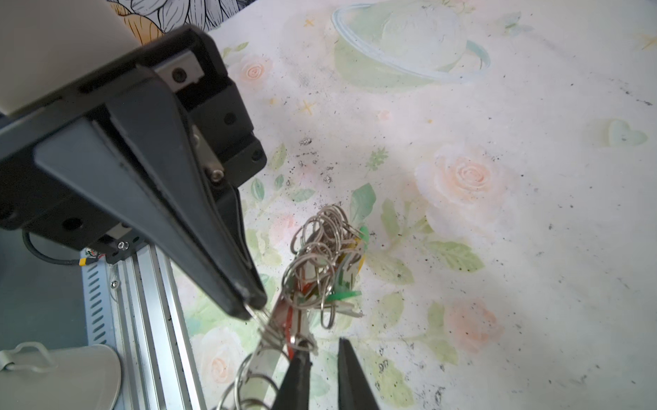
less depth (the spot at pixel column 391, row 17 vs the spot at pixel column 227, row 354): The spot at pixel column 227, row 354.
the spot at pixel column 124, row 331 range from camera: 29.1 centimetres.
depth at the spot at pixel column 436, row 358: 22.2 centimetres.
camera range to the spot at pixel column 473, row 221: 26.3 centimetres.
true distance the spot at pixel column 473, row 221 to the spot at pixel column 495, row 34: 27.2 centimetres.
